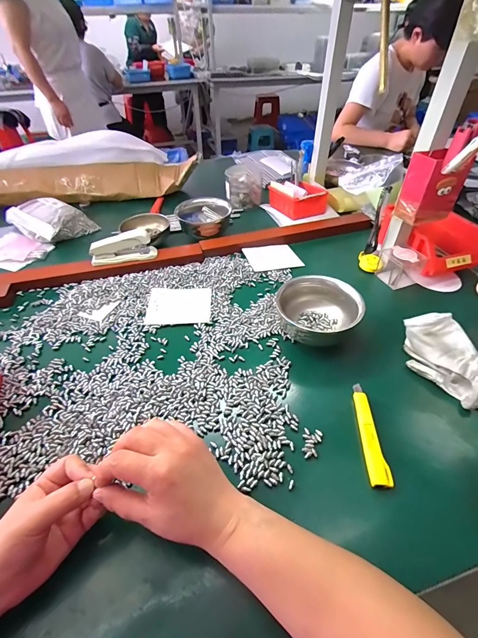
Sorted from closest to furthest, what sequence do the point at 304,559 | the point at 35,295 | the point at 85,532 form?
the point at 304,559 < the point at 85,532 < the point at 35,295

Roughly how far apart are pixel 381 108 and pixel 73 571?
1.636 metres

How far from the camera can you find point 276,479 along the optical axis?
1.115ft

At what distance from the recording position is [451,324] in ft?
1.384

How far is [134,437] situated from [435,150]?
587mm

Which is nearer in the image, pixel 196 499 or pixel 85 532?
pixel 196 499

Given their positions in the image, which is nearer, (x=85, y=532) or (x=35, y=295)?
(x=85, y=532)

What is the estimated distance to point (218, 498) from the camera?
10.27 inches

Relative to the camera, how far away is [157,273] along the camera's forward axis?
60.7cm

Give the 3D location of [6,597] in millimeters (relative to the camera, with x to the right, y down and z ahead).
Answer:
(-184, 221, 245)

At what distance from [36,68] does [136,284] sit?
205.8 cm

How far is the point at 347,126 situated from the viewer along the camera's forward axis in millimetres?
1196

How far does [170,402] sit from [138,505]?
0.519 ft

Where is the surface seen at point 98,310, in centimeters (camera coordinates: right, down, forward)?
(-24.8, -1.4, 54.6)

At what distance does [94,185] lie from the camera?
0.839 m

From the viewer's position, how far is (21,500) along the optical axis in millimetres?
277

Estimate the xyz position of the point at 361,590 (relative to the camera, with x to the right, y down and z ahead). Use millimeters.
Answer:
(92, 204, 232)

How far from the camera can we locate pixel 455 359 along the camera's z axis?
16.03 inches

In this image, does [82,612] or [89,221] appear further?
[89,221]

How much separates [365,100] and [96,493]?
1.485 m

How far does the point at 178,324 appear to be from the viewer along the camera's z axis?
0.516 m

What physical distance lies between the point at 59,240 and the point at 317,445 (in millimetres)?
687

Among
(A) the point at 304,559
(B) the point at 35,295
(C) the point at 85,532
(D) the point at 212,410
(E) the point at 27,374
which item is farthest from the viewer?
(B) the point at 35,295
